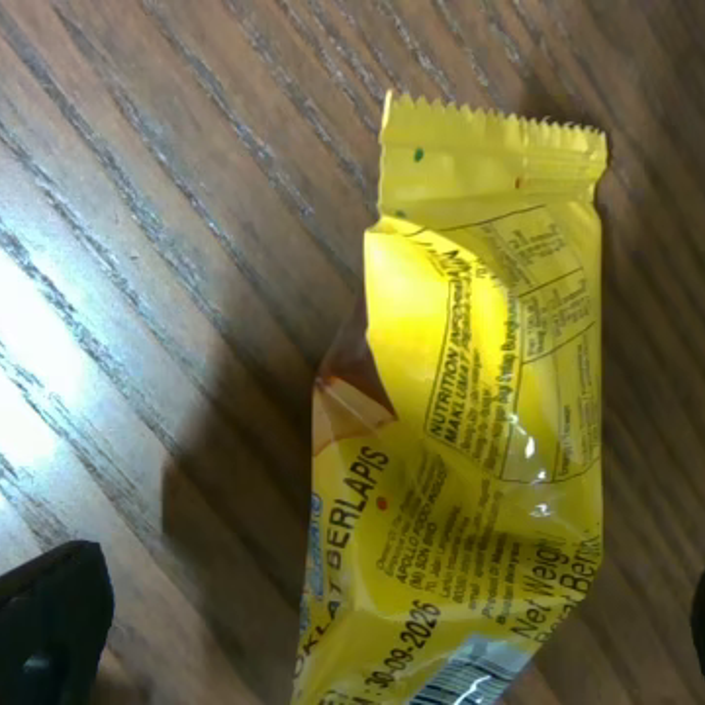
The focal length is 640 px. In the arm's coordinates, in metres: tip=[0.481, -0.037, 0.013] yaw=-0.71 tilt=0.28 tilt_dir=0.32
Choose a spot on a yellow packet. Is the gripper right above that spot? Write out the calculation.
Yellow packet: at (457, 412)
Where the gripper would land: (391, 578)
Gap right in the picture ≈ 0.008 m
Gap up in the picture ≈ 0.028 m
Picture right, in the arm's axes = (cos(yaw), sin(yaw)) = (cos(-0.71), sin(-0.71)) = (0.758, -0.652)
Picture up, in the arm's axes = (-sin(yaw), cos(yaw)) = (0.652, 0.758)
Move = gap right · picture right + gap up · picture up = 0.008 · (0.758, -0.652) + 0.028 · (0.652, 0.758) = (0.024, 0.016) m
Goal = tip + move = (0.481, -0.037) + (0.024, 0.016) = (0.505, -0.021) m
Length of the move = √(0.024² + 0.016²) = 0.029 m
Lined up (within 0.02 m)? 0.029 ≥ 0.02, so no
